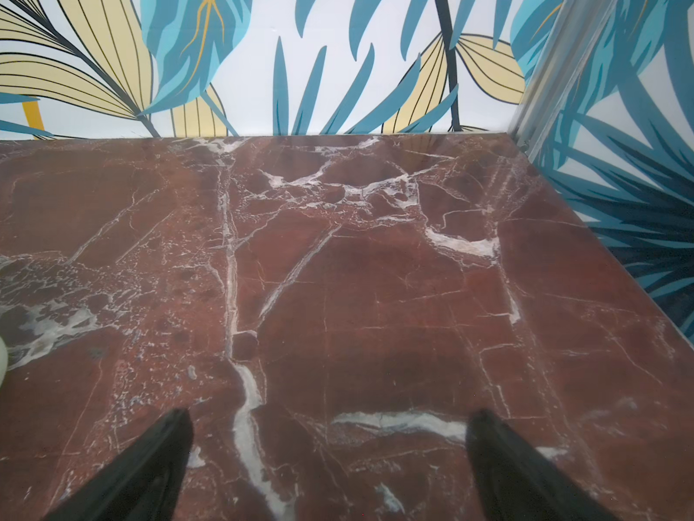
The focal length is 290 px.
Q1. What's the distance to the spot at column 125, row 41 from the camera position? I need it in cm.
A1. 32.3

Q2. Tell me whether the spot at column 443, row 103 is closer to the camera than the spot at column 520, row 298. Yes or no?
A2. No

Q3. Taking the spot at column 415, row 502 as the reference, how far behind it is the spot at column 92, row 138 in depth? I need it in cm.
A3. 23.5

